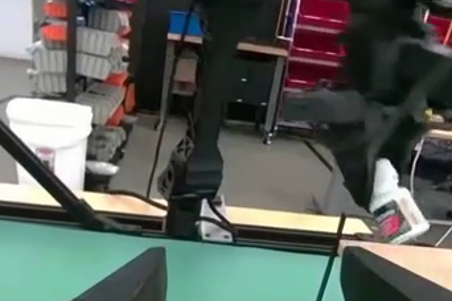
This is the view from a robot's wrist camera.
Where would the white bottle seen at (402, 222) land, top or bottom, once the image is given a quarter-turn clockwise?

bottom

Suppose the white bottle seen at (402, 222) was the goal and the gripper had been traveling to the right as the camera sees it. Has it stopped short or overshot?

stopped short

